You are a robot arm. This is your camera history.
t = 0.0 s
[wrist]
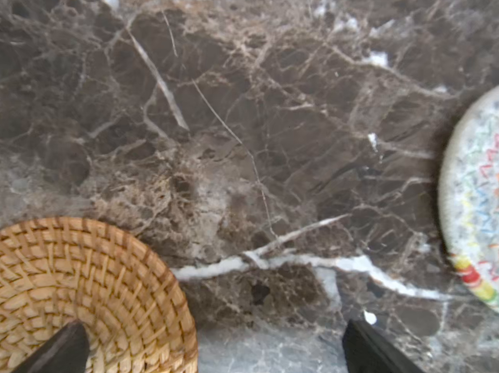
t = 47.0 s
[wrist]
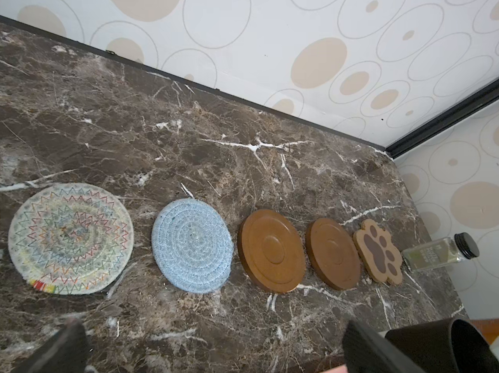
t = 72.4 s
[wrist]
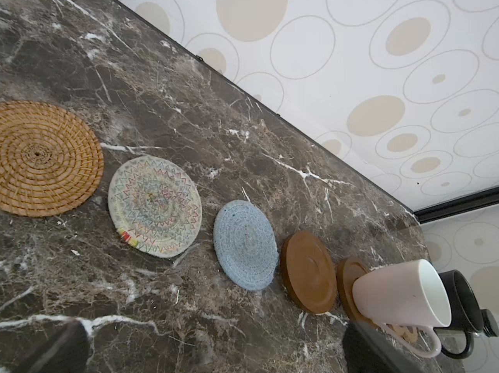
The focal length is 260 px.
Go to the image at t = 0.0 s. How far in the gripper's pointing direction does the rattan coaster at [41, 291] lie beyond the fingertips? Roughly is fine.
0.01 meters

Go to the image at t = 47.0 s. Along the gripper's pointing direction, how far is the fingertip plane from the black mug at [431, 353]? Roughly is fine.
0.10 meters

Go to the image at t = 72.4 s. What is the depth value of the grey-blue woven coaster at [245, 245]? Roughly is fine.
0.33 meters

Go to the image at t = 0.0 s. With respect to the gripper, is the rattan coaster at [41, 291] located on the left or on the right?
left

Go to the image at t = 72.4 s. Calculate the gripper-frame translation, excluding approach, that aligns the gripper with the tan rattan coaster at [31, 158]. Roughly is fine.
0.16 meters to the left / 0.01 meters up

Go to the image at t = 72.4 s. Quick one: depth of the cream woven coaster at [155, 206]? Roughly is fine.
0.28 meters

